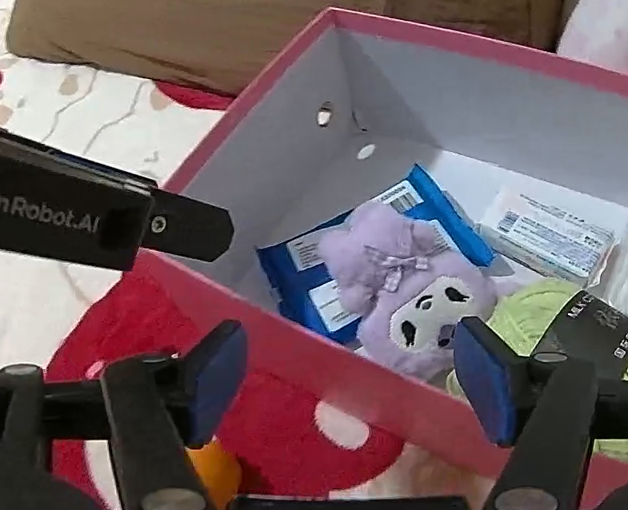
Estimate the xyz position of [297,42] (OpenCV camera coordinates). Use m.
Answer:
(-0.011, -0.130, 0.351)

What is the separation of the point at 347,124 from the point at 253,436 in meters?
0.234

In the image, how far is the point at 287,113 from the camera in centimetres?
37.4

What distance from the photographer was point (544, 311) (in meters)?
0.264

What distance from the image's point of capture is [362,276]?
315 mm

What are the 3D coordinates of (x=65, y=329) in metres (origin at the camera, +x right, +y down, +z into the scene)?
(-0.176, 0.055, 0.396)

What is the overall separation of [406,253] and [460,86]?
12.1 centimetres

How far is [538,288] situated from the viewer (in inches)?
10.95

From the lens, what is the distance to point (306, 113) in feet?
1.281

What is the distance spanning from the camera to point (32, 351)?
39.0cm

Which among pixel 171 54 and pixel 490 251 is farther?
pixel 171 54

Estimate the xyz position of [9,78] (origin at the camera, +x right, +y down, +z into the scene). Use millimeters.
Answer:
(-364, -199, 618)

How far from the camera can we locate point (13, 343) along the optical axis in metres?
0.396

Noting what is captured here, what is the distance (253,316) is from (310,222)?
0.494ft

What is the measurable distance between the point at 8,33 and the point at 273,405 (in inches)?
23.18

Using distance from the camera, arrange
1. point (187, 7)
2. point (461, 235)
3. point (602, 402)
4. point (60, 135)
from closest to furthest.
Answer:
point (602, 402)
point (461, 235)
point (187, 7)
point (60, 135)

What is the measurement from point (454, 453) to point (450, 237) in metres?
0.131

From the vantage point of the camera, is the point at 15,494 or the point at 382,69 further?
the point at 382,69

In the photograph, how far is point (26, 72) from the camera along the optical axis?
62.0cm

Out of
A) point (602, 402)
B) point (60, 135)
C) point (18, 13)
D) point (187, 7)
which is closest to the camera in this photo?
point (602, 402)

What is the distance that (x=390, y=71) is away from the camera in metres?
0.382

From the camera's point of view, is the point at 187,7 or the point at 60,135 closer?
the point at 187,7

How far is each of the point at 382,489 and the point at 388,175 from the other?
0.217 m
